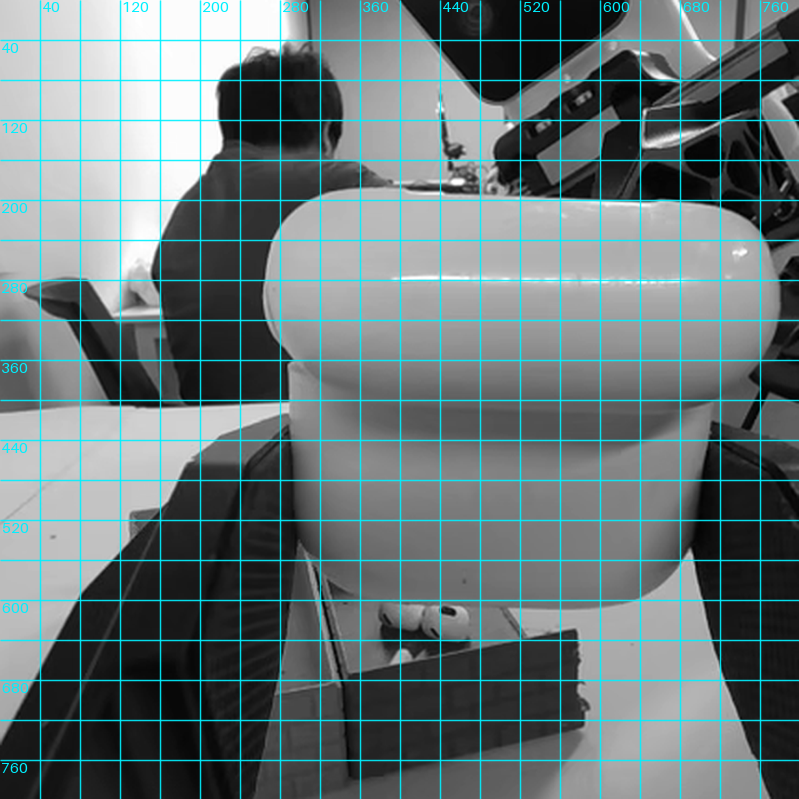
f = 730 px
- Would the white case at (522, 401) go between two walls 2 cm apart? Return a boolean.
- false
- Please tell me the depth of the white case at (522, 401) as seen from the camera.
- 8.0 cm
